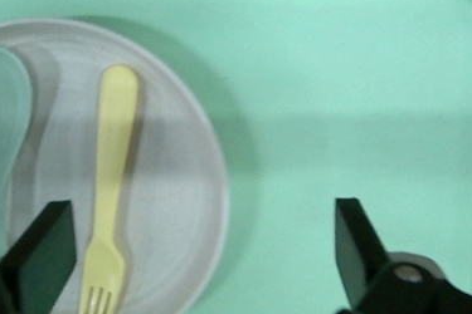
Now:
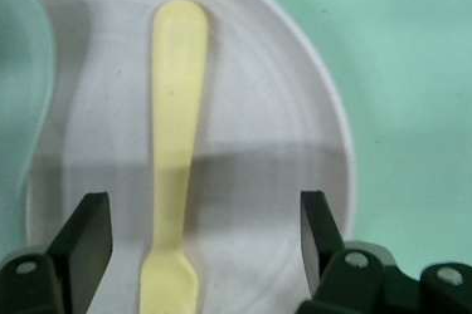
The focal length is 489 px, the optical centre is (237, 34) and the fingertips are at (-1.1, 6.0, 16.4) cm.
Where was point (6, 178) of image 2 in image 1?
out of view
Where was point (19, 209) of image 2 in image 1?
[1, 203]
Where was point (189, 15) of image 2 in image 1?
[125, 77]
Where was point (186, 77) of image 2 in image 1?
[121, 120]
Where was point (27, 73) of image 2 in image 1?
[12, 110]
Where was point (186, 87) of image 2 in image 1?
[121, 127]
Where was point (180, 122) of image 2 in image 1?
[115, 150]
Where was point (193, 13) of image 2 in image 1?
[128, 75]
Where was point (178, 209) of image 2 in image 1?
[111, 211]
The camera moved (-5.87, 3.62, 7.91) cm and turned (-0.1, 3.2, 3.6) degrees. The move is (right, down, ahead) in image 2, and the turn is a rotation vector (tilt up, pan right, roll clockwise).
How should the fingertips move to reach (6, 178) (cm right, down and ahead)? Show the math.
In image 1: out of view, so can't triangulate
Depth ≈ 19.6 cm
Right of the camera = (x − centre x) × depth ÷ focal length = (6 − 237) × 19.6 ÷ 489 = -9.3 cm
Down from the camera = (y − centre y) × depth ÷ focal length = (178 − 34) × 19.6 ÷ 489 = 5.8 cm
From the fingertips = (right, down, depth) − fingertips = (-9.3, 5.8, 19.6) − (-1.1, 6.0, 16.4) = (-8.2, -0.2, 3.2) cm
Between the fingers? no
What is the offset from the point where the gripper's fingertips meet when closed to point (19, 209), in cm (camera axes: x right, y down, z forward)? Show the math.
In image 1: (1, 203)
Lens distortion: small
Corrected for the turn = (1, 203) rotated by (0.1, -3.2, -3.6) degrees = (-22, 223)
Shift in x = -22 − 19 = -41 px
Pixels from centre = -22 − 237 = -259 px
Depth = (focal length × move right − pixels from centre × move ahead) ÷ shift = (489 × (-5.87) − (-259) × 7.91) ÷ (-41) = (-2870.43 − (-2048.69)) ÷ (-41) = -821.74 ÷ (-41) = 20.0 cm
Right of the camera = (x − centre x) × depth ÷ focal length = (19 − 237) × 20.0 ÷ 489 = -8.9 cm
Down from the camera = (y − centre y) × depth ÷ focal length = (209 − 34) × 20.0 ÷ 489 = 7.2 cm
From the fingertips = (right, down, depth) − fingertips = (-8.9, 7.2, 20.0) − (-1.1, 6.0, 16.4) = (-7.8, 1.2, 3.6) cm
Between the fingers? no
